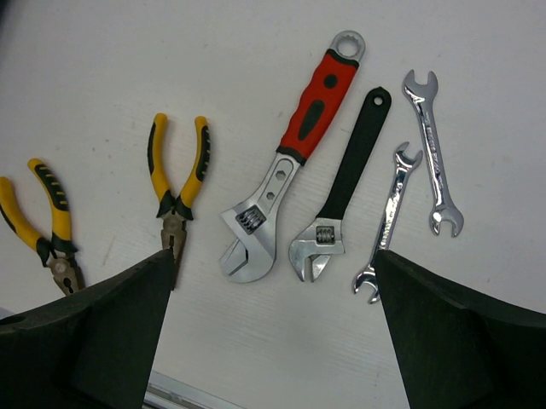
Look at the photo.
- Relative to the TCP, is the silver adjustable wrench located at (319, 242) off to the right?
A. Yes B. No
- A
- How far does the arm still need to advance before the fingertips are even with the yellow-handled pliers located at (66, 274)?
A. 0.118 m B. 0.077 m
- B
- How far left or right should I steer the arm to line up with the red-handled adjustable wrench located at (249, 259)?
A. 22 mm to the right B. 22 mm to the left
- B
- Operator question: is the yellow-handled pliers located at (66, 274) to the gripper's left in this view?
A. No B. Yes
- B
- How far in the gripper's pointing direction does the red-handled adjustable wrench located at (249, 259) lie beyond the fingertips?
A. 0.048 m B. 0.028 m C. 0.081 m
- C
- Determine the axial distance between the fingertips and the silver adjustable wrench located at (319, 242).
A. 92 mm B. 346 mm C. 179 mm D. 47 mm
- A
